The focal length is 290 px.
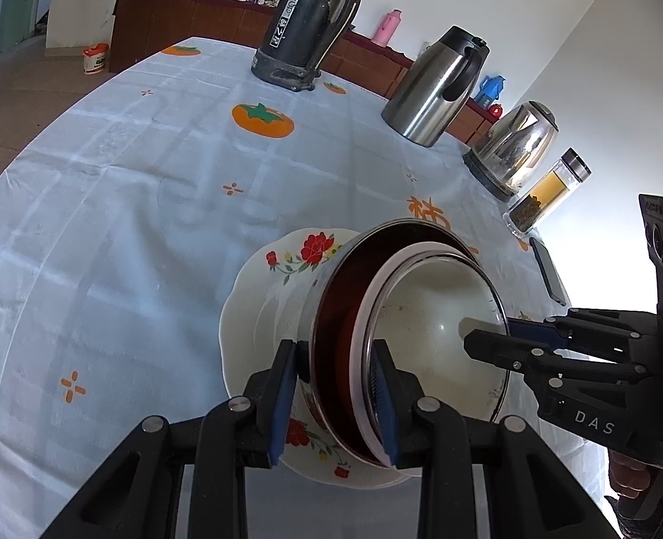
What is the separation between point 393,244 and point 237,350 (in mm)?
94

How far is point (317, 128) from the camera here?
0.392 m

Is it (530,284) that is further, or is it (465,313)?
(530,284)

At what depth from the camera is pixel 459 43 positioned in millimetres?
369

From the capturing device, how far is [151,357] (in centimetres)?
15.3

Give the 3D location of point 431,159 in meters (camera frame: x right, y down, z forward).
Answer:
(0.190, -0.209, 0.510)

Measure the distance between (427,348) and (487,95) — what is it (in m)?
2.740

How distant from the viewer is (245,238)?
0.765 feet

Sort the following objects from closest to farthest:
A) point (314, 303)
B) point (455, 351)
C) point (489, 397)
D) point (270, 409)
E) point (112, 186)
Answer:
point (270, 409)
point (314, 303)
point (489, 397)
point (455, 351)
point (112, 186)

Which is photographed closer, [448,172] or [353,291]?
[353,291]

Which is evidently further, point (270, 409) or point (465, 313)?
point (465, 313)

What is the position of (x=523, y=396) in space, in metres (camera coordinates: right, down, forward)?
(0.228, 0.150, 0.268)

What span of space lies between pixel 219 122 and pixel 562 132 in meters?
2.409

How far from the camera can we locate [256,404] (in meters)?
0.078

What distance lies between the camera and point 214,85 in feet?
1.189

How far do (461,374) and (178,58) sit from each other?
0.629 meters

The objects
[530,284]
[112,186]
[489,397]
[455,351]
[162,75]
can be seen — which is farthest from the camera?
[530,284]

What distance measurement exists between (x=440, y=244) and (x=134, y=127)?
0.336 m

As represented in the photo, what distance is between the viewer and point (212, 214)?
0.765ft

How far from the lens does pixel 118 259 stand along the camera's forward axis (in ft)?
0.570

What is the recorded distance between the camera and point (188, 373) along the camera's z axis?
15.9 centimetres

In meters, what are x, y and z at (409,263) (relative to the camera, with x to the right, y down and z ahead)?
(0.034, -0.003, 0.124)

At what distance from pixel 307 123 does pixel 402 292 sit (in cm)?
32.9
